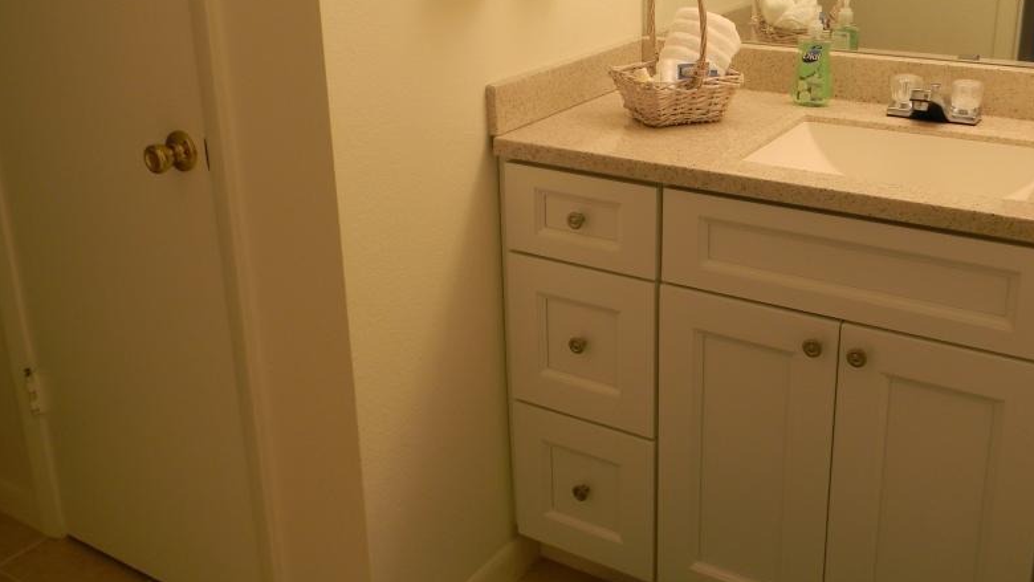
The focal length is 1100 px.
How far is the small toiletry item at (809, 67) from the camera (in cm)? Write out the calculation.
Edge pixels: (812, 30), (812, 107)
Actual span ≈ 14.3 cm
Apparent span = 107 − 30 = 77 px
Depth = focal length × actual span ÷ apparent span = 1100 × 14.3 ÷ 77 = 204.3 cm
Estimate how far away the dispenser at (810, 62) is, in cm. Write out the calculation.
Edge pixels: (816, 21), (816, 106)
Actual span ≈ 15.9 cm
Apparent span = 106 − 21 = 85 px
Depth = focal length × actual span ÷ apparent span = 1100 × 15.9 ÷ 85 = 205.8 cm
